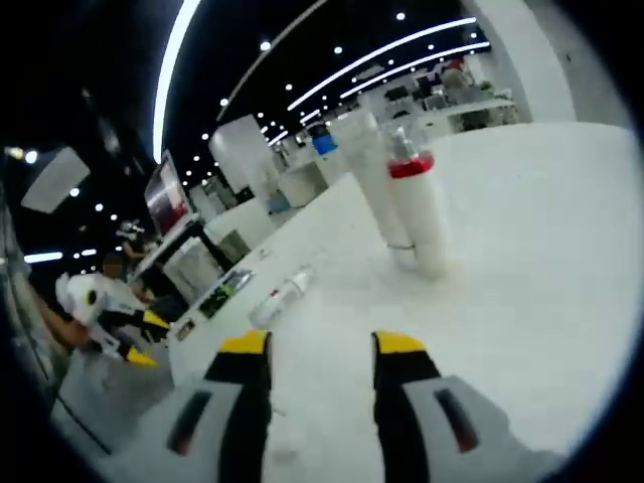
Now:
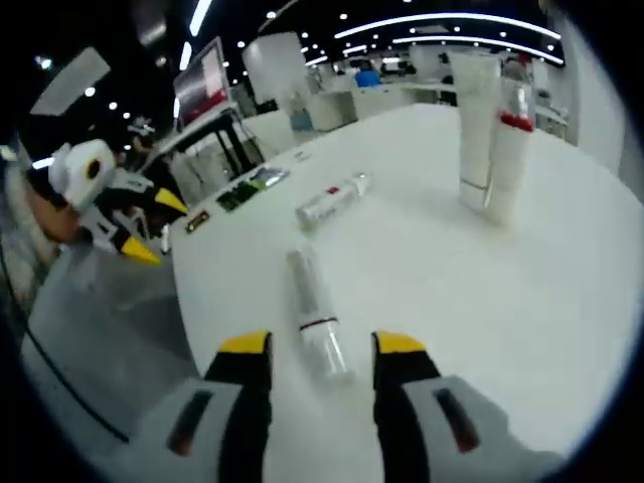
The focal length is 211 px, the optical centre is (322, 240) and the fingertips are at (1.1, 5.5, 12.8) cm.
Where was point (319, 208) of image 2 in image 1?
[266, 312]
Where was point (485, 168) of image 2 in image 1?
[401, 228]
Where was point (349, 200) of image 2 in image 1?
[291, 299]
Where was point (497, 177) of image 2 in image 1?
[415, 233]
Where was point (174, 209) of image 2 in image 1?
[159, 327]
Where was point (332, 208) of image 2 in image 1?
[277, 310]
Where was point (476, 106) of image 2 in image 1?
[368, 170]
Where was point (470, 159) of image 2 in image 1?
[385, 224]
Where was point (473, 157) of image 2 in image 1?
[387, 221]
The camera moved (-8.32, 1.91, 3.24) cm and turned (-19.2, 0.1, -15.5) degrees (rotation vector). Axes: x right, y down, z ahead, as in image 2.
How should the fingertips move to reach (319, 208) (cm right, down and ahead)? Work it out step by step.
Same point in image 1: (266, 312)
Lens distortion: too large to triangulate
Depth: about 24.5 cm
Right of the camera = (x - centre x) * depth / focal length = (319 - 322) * 24.5 / 211 = -0.3 cm
Down from the camera = (y - centre y) * depth / focal length = (208 - 240) * 24.5 / 211 = -3.7 cm
From the fingertips = (right, down, depth) - fingertips = (-0.3, -3.7, 24.5) - (1.1, 5.5, 12.8) = (-1.4, -9.2, 11.7) cm
If I closed now, would that point be between the fingertips? no
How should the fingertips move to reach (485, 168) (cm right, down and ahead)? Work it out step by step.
Same point in image 1: (401, 228)
Lens distortion: too large to triangulate
Depth: about 16.9 cm
Right of the camera: about 17.8 cm
Down from the camera: about -7.8 cm
From the fingertips = (right, down, depth) - fingertips = (17.8, -7.8, 16.9) - (1.1, 5.5, 12.8) = (16.7, -13.3, 4.1) cm
If I closed now, would that point be between the fingertips? no
